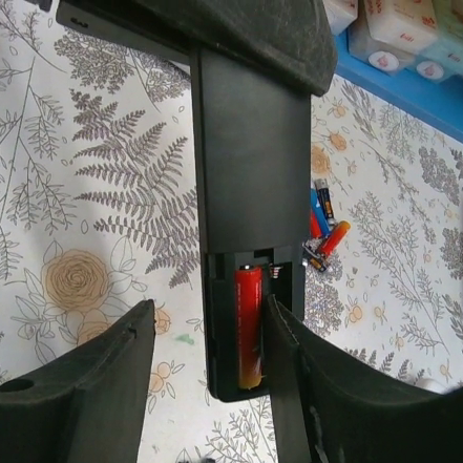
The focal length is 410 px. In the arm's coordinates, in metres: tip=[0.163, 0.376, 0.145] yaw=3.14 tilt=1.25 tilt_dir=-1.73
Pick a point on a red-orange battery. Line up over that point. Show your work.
Red-orange battery: pixel (248, 277)
Where the gripper would land: (208, 309)
Offset right in the picture ~ 0.003 m
Offset up in the picture ~ 0.006 m
Picture right, in the arm's axes = (cos(yaw), sin(yaw)) = (cos(3.14), sin(3.14)) = (-1.000, 0.002)
Picture up, in the arm's axes = (-sin(yaw), cos(yaw)) = (-0.002, -1.000)
Move = offset right * picture right + offset up * picture up = 0.003 * (-1.000, 0.002) + 0.006 * (-0.002, -1.000) = (-0.003, -0.006) m
New position = tip + move = (0.163, 0.376) + (-0.003, -0.006) = (0.160, 0.370) m
Length of the move = sqrt((-0.003)**2 + (-0.006)**2) = 0.007 m
Lined up before the move (within 0.02 m)? 0.007 < 0.02, so yes
